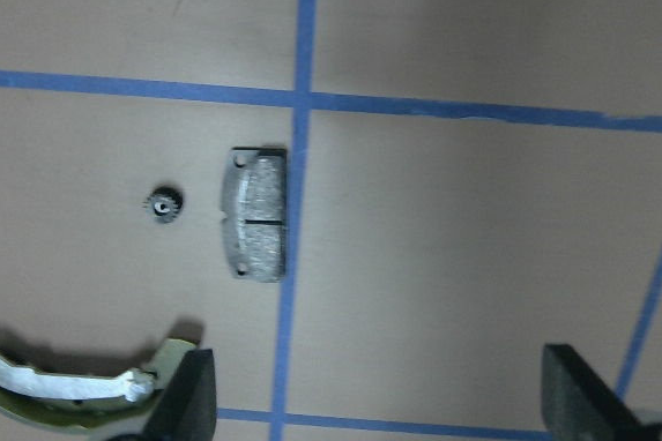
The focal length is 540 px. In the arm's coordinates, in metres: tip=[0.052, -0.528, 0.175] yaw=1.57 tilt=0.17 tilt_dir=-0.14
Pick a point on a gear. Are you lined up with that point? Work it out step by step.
Gear: pixel (165, 203)
Going straight down, the gripper lands at: (362, 179)
Error right in the image ≈ -0.120 m
Error up in the image ≈ -0.012 m
Image right, in the arm's axes = (cos(yaw), sin(yaw)) = (cos(1.57), sin(1.57)) = (0.001, 1.000)
Image up, in the arm's axes = (-sin(yaw), cos(yaw)) = (-1.000, 0.001)
Move = error right · image right + error up · image up = -0.120 · (0.001, 1.000) + (-0.012) · (-1.000, 0.001) = (0.012, -0.120) m
Target = tip + move = (0.052, -0.528) + (0.012, -0.120) = (0.064, -0.648) m
Length of the move = √(0.012² + (-0.120)²) = 0.121 m
Lined up (within 0.02 m)? 0.121 ≥ 0.02, so no
